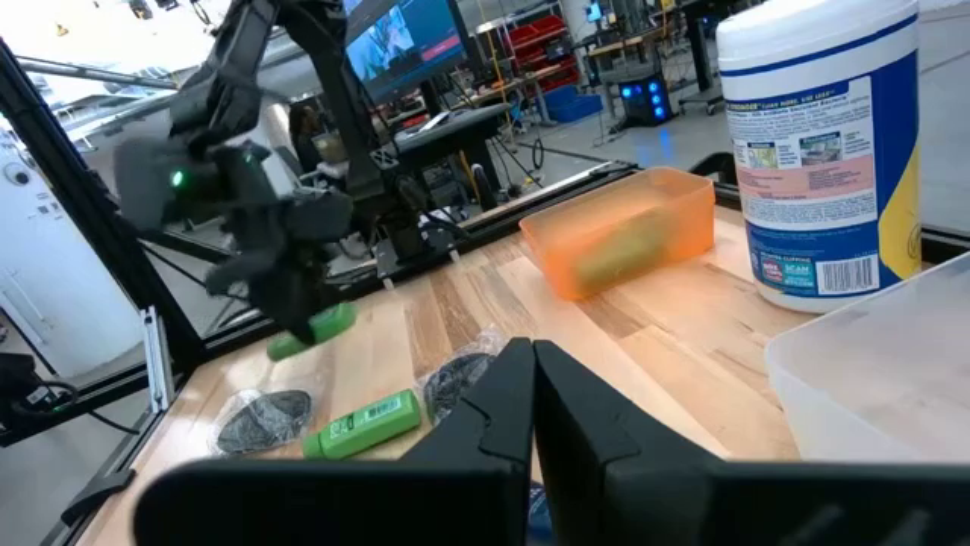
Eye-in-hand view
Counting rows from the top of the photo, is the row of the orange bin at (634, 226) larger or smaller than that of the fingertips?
The row number is smaller for the orange bin at (634, 226).

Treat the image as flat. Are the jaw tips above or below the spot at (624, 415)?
In the image, the jaw tips are above the spot at (624, 415).

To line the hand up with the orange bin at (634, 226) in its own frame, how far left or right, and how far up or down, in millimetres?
Shift 132 millimetres right and 67 millimetres down.

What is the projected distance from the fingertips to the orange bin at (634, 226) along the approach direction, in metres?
0.366 metres ahead.

